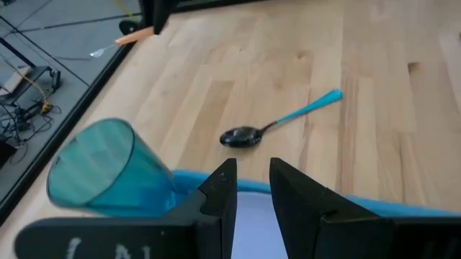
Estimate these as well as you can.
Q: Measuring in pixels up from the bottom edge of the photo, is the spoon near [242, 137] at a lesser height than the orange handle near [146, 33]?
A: yes
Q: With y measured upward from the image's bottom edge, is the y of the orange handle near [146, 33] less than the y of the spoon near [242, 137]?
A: no
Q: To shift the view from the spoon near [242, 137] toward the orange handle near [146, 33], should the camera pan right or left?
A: left
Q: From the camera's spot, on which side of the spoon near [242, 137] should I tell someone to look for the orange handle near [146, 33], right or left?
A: left
